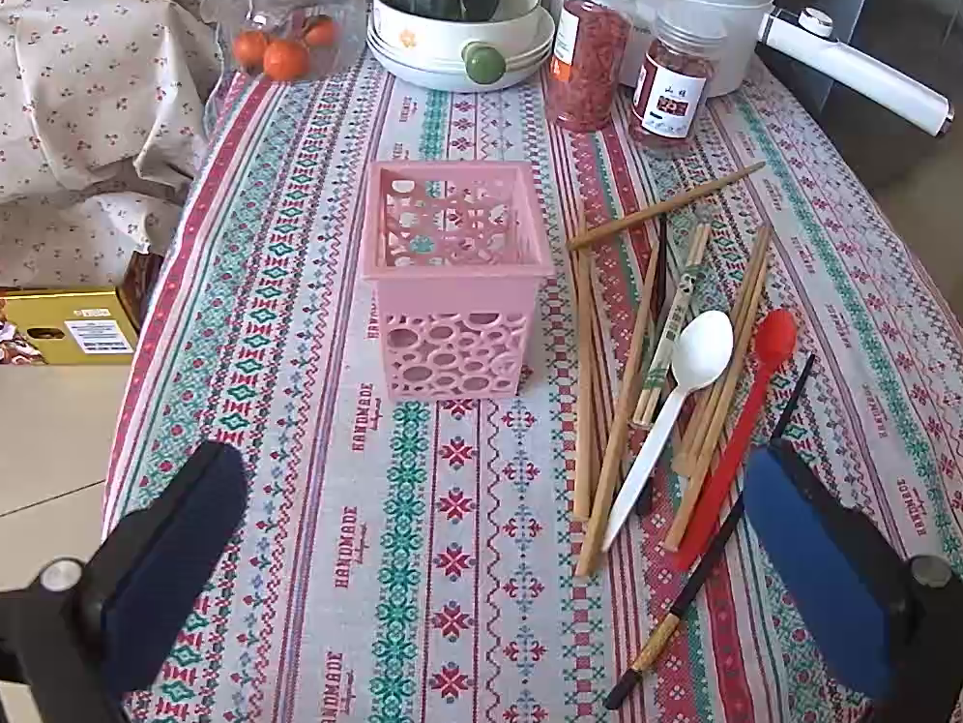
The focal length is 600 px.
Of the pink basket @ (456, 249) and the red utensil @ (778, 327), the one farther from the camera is the red utensil.
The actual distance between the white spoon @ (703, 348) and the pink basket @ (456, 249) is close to 15.5 centimetres.
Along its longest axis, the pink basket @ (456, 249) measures 11.6 centimetres.
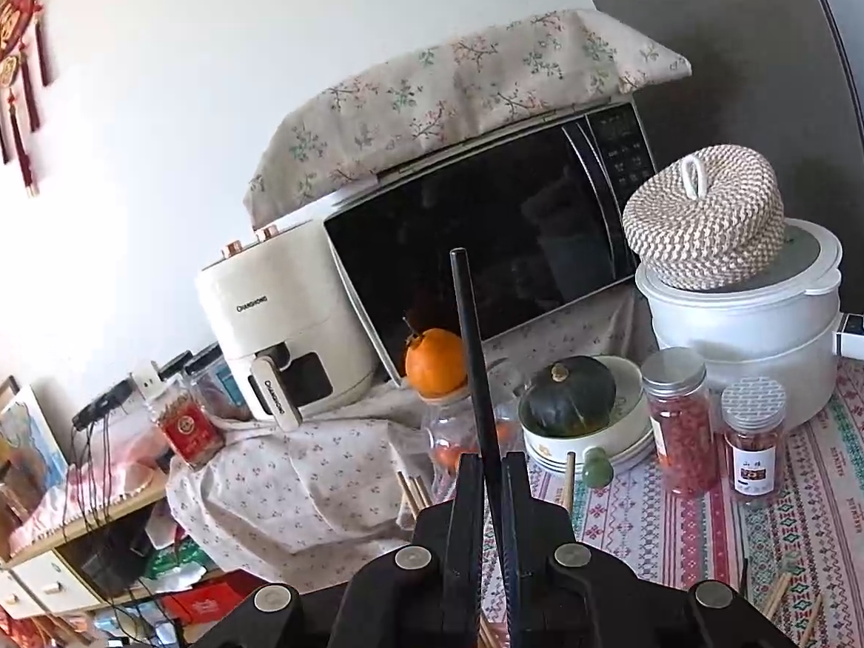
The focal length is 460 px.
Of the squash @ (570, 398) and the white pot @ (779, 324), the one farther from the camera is the squash.
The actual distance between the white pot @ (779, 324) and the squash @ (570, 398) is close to 22.9 centimetres.
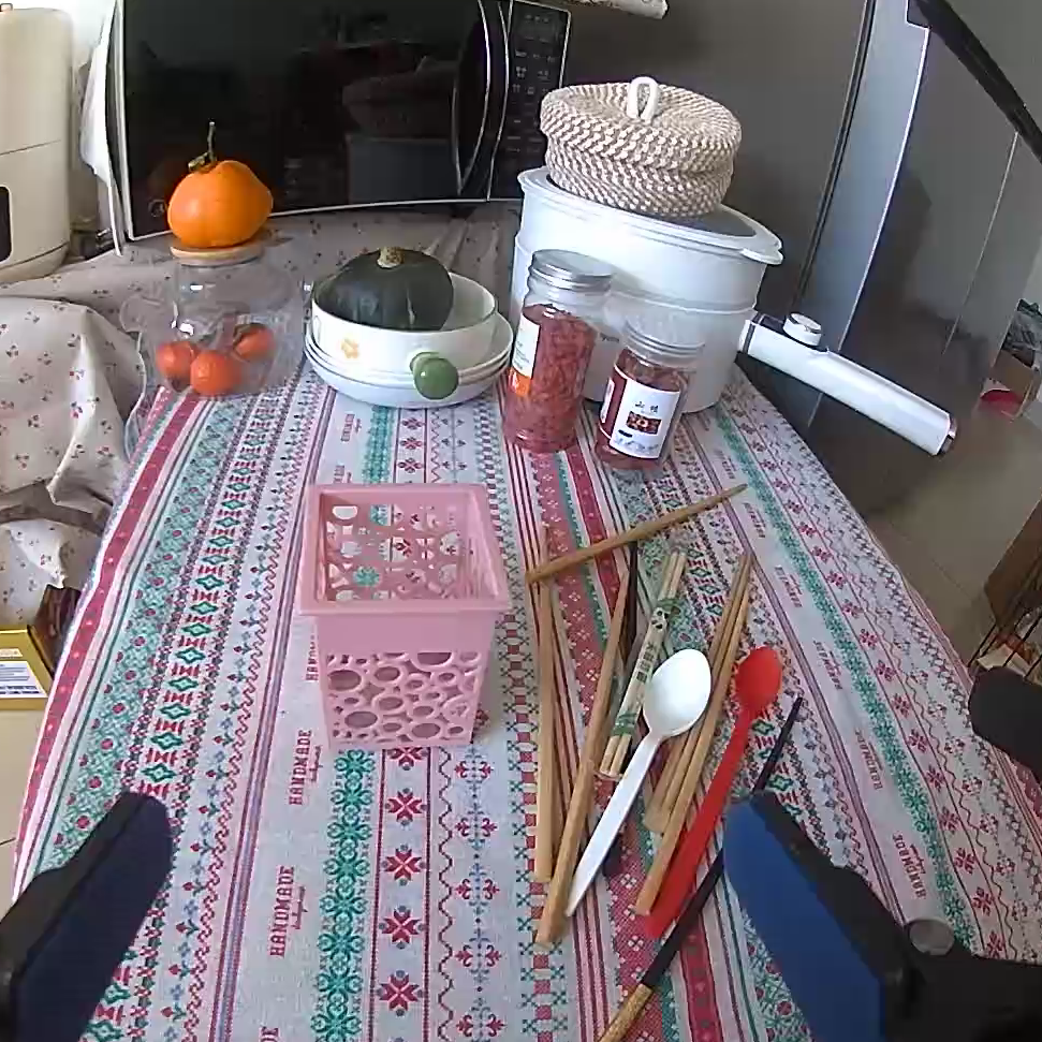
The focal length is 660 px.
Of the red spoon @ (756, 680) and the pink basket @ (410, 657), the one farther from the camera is the red spoon.
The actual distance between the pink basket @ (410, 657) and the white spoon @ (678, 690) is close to 15.6 centimetres.
